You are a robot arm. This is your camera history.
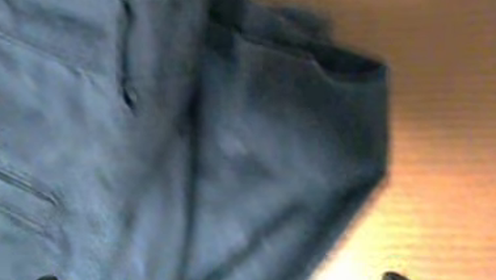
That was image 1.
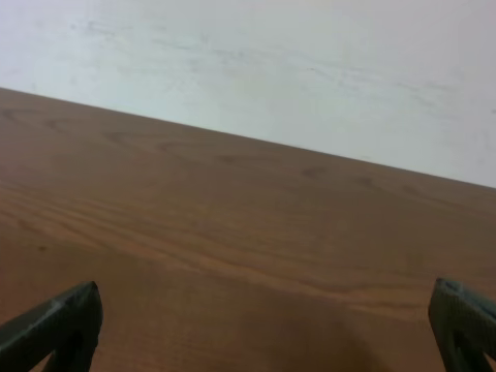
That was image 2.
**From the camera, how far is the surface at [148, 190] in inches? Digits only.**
17.2

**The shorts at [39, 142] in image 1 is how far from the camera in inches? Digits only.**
7.9

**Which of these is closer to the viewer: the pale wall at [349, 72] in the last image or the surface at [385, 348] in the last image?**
surface at [385, 348] in the last image

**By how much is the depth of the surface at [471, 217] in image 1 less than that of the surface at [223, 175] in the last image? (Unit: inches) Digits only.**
12.2

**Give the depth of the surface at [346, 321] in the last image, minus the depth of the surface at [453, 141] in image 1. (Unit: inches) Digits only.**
4.4

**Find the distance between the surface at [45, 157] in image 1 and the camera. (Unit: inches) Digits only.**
7.9

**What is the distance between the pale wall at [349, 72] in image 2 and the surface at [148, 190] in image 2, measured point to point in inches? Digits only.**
14.3

